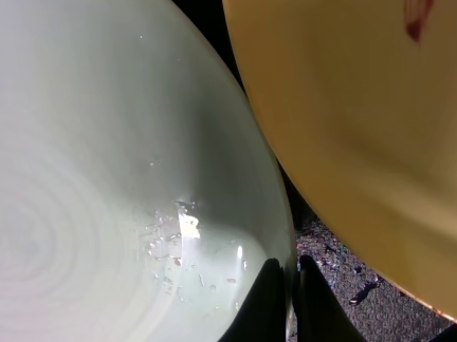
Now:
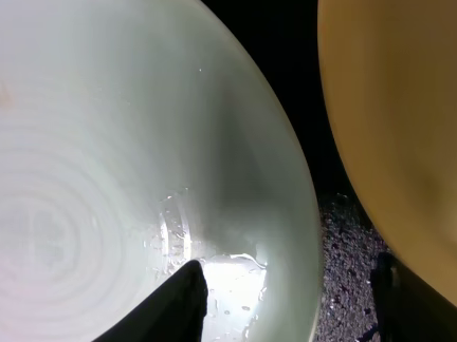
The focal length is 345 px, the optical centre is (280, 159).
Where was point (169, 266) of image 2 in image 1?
[147, 246]
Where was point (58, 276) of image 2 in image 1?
[41, 270]
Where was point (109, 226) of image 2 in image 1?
[80, 214]
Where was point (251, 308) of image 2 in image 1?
[236, 280]
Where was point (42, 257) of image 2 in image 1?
[22, 253]
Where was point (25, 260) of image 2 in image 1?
[6, 258]
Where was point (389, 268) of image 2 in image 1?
on the gripper
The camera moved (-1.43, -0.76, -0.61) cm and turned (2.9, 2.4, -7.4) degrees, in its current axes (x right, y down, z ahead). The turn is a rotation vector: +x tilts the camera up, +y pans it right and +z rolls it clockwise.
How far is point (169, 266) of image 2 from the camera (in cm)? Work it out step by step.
In image 1: (147, 246)
Lens distortion: small
With the camera's turn undone = (147, 246) rotated by (-2.9, -2.4, 7.4) degrees = (117, 247)
Shift in x = 117 - 169 = -52 px
Pixels from centre = 117 - 280 = -163 px
Depth = (focal length * move right - pixels from centre * move ahead) / shift = (345 * (-1.43) - (-163) * (-0.61)) / (-52) = (-493.35 - 99.43) / (-52) = -592.78 / (-52) = 11.4 cm
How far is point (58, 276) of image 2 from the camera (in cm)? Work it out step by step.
In image 1: (41, 270)
Lens distortion: small
With the camera's turn undone = (41, 270) rotated by (-2.9, -2.4, 7.4) degrees = (1, 259)
Shift in x = 1 - 58 = -57 px
Pixels from centre = 1 - 280 = -279 px
Depth = (focal length * move right - pixels from centre * move ahead) / shift = (345 * (-1.43) - (-279) * (-0.61)) / (-57) = (-493.35 - 170.19) / (-57) = -663.54 / (-57) = 11.6 cm
